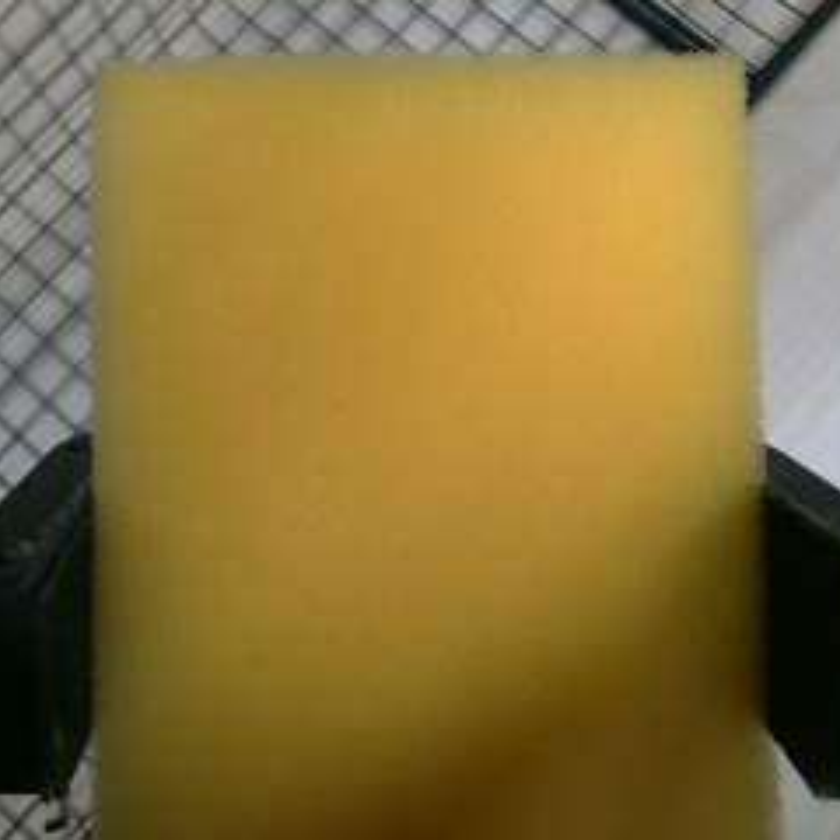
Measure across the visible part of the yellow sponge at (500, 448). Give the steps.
Physical span ~ 6.3 cm
Endpoints: (96, 448), (761, 448)
Span in the image = 761 - 96 = 665 px
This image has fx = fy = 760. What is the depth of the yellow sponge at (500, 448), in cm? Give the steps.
Distance = focal length * physical span / span in the image = 760 * 6.3 / 665 = 7.2 cm
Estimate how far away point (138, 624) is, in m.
0.069
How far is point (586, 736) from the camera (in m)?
0.070
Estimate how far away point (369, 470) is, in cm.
6.8
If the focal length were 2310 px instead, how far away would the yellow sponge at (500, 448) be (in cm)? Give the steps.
Distance = focal length * physical span / span in the image = 2310 * 6.3 / 665 = 21.9 cm
